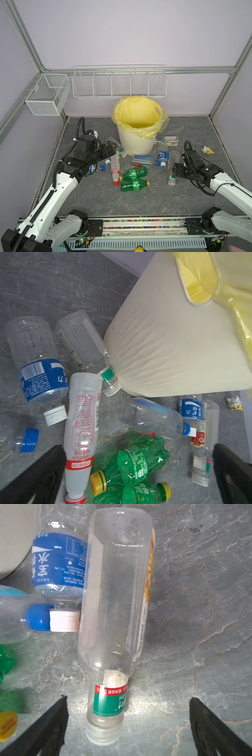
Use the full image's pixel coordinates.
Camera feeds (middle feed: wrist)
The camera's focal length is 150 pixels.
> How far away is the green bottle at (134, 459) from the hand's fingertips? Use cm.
Distance is 20.6 centimetres.
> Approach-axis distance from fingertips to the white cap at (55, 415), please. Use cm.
11.6 centimetres from the fingertips.
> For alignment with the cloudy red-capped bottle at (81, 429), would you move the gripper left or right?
The answer is left.
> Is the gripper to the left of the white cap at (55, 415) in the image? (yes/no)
No
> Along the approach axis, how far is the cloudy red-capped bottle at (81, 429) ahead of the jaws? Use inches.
The cloudy red-capped bottle at (81, 429) is 4.4 inches ahead.
